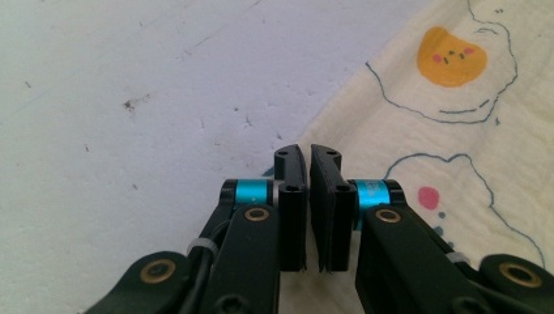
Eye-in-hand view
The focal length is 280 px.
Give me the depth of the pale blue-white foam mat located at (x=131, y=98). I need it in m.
0.139 m from the camera.
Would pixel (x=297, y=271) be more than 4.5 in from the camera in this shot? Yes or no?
No.
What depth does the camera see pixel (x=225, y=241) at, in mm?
Close to 61 mm.
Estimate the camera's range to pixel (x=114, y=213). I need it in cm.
I'd say 11.2 cm.
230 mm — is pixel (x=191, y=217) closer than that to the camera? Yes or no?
Yes.
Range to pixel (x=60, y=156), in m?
I'd say 0.125 m.
